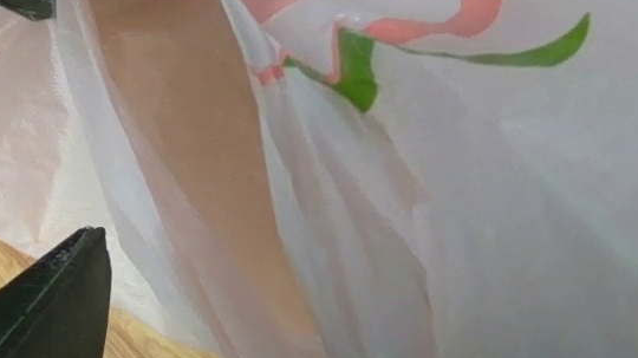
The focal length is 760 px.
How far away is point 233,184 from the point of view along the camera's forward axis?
27.7 centimetres

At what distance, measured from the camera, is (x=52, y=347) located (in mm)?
98

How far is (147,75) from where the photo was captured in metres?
0.266

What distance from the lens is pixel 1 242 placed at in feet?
0.934

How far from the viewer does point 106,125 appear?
0.232 meters

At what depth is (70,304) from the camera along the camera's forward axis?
10.7cm

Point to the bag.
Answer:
[583,234]

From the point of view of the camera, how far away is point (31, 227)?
0.271 metres
